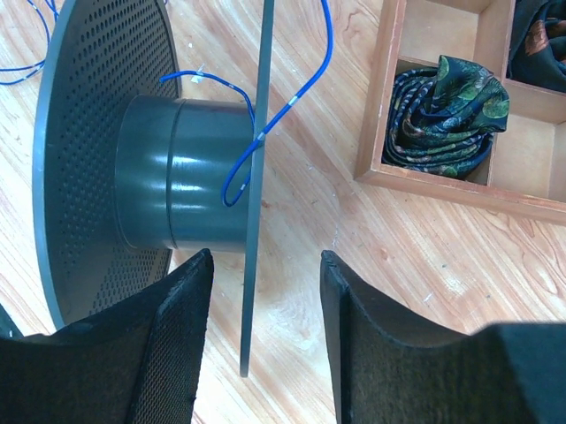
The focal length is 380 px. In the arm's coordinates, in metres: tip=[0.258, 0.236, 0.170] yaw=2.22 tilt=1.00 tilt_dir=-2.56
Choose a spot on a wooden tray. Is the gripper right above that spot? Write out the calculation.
Wooden tray: at (535, 181)
Spot straight below the gripper: (257, 259)
Error right in the image ≈ 0.239 m
Error up in the image ≈ 0.066 m
Image right, in the arm's axes = (cos(yaw), sin(yaw)) = (cos(2.22), sin(2.22)) = (-0.605, 0.797)
Image up, in the arm's axes = (-sin(yaw), cos(yaw)) = (-0.797, -0.605)
Move = error right × image right + error up × image up = 0.239 × (-0.605, 0.797) + 0.066 × (-0.797, -0.605) = (-0.197, 0.151) m
Goal = tip + move = (0.258, 0.236) + (-0.197, 0.151) = (0.061, 0.387) m
Length of the move = √((-0.197)² + 0.151²) = 0.248 m
Lined up (within 0.02 m)? 0.248 ≥ 0.02, so no
